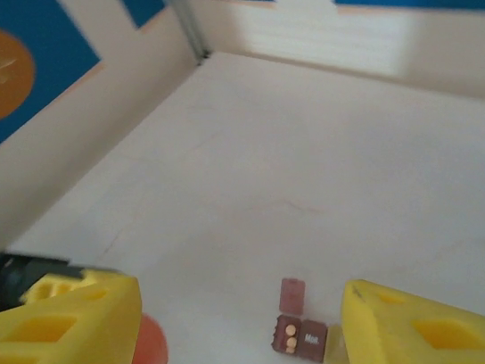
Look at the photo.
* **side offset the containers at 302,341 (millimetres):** 68 to the right
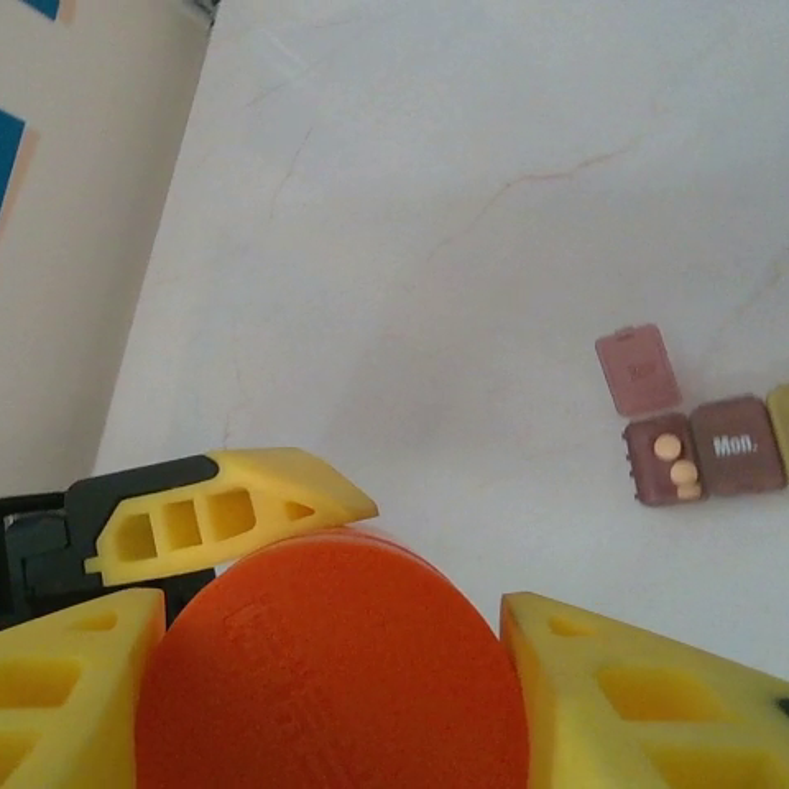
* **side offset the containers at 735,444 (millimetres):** 163 to the right
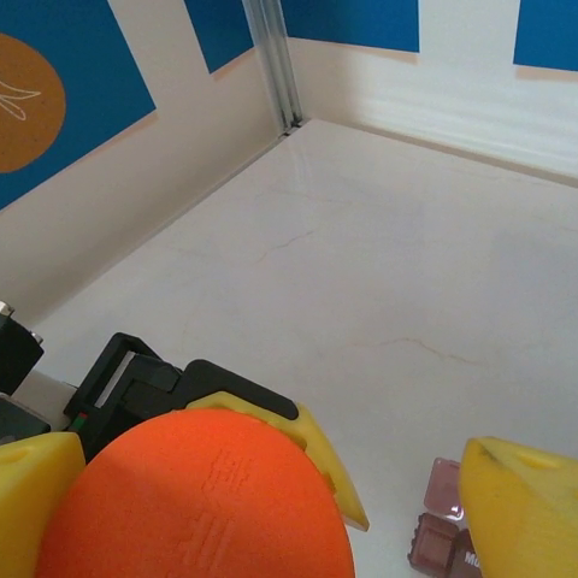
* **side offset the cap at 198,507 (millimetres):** 12 to the left
